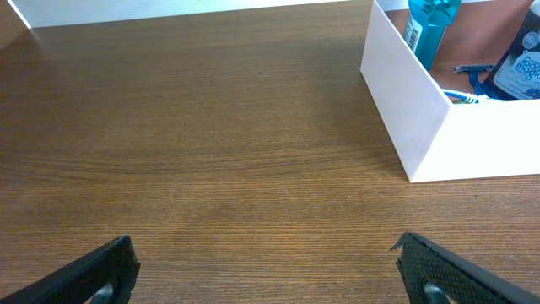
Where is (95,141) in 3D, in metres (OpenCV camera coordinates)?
(-0.214, -0.014, 0.333)

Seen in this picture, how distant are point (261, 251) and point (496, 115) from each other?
0.198 metres

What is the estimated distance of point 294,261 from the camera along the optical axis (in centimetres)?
21.6

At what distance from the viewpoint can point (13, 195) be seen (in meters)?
0.288

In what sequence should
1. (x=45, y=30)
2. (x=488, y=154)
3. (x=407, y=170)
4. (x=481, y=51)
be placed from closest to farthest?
1. (x=488, y=154)
2. (x=407, y=170)
3. (x=481, y=51)
4. (x=45, y=30)

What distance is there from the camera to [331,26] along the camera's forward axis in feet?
1.541

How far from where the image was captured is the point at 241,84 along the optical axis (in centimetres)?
38.1

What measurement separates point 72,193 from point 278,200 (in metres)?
0.214

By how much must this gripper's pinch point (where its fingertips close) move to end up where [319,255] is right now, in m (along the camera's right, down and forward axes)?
(0.040, 0.048, 0.122)

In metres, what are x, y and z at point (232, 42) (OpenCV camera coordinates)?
(-0.065, -0.187, 0.465)

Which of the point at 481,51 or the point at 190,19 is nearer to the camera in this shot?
the point at 481,51

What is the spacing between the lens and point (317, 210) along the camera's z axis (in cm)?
24.3

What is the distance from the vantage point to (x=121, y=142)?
12.87 inches

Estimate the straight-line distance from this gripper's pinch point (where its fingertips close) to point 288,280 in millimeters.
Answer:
129

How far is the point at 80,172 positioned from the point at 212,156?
149mm

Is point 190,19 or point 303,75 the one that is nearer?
point 303,75

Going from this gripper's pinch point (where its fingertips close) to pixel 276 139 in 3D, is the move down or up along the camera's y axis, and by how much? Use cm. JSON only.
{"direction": "up", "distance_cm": 4.8}

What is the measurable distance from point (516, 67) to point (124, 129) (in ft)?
1.461

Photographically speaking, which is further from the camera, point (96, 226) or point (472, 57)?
point (472, 57)

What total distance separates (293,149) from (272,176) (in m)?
0.040

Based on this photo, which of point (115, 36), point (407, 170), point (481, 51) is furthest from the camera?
point (115, 36)

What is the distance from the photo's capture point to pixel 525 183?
0.240m

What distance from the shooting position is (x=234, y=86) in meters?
0.380

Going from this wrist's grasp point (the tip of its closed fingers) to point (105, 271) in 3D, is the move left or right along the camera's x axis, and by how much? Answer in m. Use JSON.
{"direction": "left", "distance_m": 0.046}

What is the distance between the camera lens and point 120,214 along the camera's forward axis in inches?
10.21

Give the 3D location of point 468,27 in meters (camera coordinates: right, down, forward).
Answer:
(0.241, -0.152, 0.329)

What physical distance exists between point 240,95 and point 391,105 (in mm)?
186
